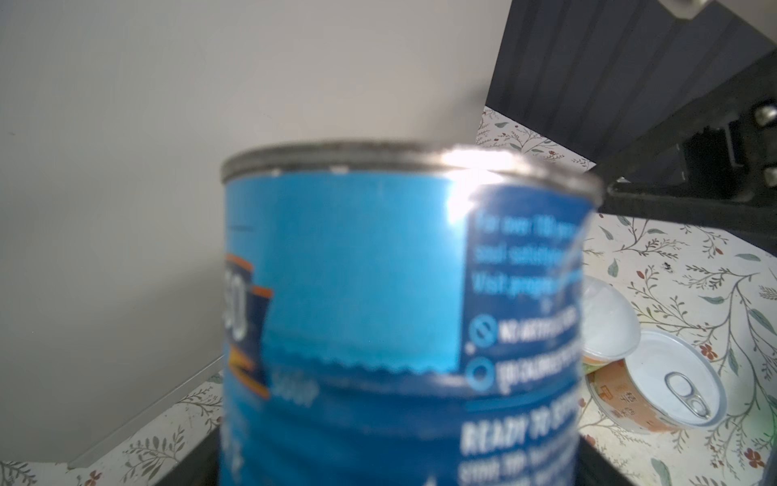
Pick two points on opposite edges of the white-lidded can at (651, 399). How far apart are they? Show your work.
Actual span ≈ 9.5 cm
Edge pixels: (620, 425), (704, 357)
Span in pixels = sqrt((704 - 620)^2 + (425 - 357)^2) = 108 px
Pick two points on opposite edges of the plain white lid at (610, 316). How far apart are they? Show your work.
Actual span ≈ 6.7 cm
Edge pixels: (610, 285), (611, 360)
Span in pixels = sqrt((611 - 610)^2 + (360 - 285)^2) = 75 px
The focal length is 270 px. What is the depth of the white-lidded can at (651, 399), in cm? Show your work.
Depth = focal length * actual span / span in pixels = 270 * 9.5 / 108 = 23.8 cm
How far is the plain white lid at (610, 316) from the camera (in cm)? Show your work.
Depth = focal length * actual span / span in pixels = 270 * 6.7 / 75 = 24.1 cm
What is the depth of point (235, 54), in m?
0.150
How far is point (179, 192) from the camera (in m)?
0.171
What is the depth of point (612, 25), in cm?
45.1
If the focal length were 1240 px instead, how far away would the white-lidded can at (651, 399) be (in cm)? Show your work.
Depth = focal length * actual span / span in pixels = 1240 * 9.5 / 108 = 109.1 cm
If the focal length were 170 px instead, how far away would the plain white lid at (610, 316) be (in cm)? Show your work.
Depth = focal length * actual span / span in pixels = 170 * 6.7 / 75 = 15.2 cm
